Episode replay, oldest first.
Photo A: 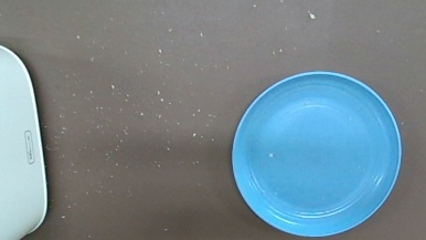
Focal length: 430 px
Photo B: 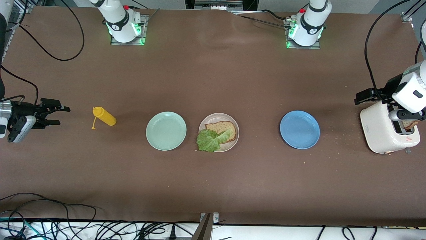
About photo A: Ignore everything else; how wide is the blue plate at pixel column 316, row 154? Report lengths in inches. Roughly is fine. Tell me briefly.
Close to 8 inches.

